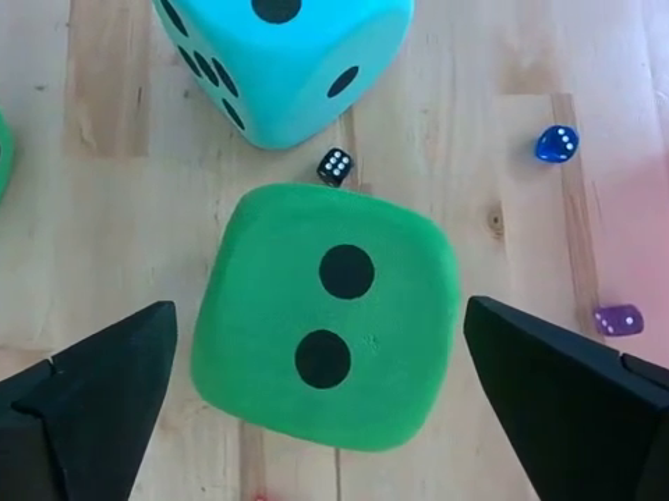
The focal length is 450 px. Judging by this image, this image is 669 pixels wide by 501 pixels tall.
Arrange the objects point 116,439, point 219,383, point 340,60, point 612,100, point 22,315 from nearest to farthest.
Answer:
point 116,439, point 219,383, point 340,60, point 22,315, point 612,100

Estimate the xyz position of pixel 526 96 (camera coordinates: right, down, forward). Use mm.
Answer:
(98, -80, 245)

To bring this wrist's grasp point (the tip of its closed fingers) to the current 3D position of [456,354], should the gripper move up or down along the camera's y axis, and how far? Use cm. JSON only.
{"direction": "down", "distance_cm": 3.0}

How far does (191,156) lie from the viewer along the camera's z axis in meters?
0.219

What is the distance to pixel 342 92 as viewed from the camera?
200mm

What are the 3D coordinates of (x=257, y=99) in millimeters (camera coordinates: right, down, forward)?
(-28, -55, 163)

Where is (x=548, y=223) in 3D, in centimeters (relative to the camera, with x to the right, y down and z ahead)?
(10.5, -1.3, 23.5)

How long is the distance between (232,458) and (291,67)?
0.165m

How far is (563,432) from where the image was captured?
0.264 ft

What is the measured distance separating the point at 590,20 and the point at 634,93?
0.152ft

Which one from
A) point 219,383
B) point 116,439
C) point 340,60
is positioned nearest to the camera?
point 116,439

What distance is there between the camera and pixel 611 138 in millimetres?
247

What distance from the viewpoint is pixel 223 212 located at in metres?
0.216

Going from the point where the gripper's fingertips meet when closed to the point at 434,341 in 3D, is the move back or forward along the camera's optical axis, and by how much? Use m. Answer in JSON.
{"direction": "forward", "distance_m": 0.030}

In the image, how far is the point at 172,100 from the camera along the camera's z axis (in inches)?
8.74

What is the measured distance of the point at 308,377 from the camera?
13.4 centimetres

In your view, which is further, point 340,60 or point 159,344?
point 340,60

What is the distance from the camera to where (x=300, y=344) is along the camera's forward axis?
0.135 metres

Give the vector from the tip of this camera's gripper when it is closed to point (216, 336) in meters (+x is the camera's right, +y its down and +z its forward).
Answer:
(-0.035, 0.007, 0.023)

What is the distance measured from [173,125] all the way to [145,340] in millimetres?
163

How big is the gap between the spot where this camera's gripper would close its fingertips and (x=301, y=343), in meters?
0.029

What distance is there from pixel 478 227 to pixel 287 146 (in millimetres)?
101

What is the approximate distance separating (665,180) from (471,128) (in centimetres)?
10.2

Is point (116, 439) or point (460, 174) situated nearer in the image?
point (116, 439)

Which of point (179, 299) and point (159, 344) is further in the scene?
point (179, 299)

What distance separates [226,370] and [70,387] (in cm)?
7.2

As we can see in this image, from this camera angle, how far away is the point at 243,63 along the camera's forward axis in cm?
15.1
